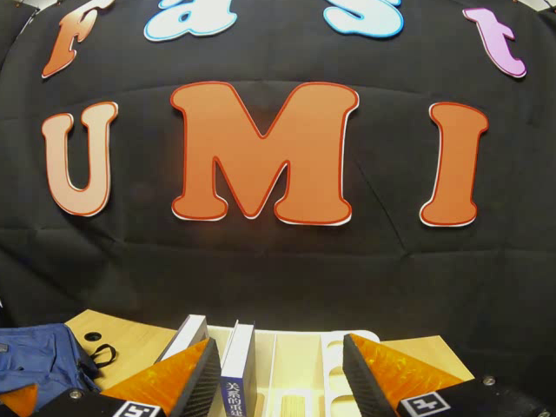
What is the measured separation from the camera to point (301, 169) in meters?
0.49

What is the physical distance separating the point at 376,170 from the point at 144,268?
56.5cm

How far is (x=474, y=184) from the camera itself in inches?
18.42

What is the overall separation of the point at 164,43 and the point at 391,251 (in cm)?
69.9

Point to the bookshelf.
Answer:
(321, 410)

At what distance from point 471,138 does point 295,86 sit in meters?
0.37

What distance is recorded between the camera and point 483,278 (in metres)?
0.51

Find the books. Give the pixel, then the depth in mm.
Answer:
(237, 383), 251 mm

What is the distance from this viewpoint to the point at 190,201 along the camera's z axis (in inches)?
20.55

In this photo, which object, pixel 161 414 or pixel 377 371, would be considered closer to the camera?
pixel 161 414

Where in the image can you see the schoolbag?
(34, 366)

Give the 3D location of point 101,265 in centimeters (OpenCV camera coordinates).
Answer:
(-47.4, 17.0, 61.7)

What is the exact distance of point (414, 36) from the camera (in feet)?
1.41

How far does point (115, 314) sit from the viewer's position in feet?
2.22

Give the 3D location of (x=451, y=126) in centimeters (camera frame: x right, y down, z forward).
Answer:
(34.4, -18.7, 44.7)

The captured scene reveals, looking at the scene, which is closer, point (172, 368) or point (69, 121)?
point (172, 368)

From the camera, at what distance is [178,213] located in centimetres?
53.2

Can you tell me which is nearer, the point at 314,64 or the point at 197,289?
the point at 314,64

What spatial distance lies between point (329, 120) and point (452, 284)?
1.605 ft

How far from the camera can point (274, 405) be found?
402mm
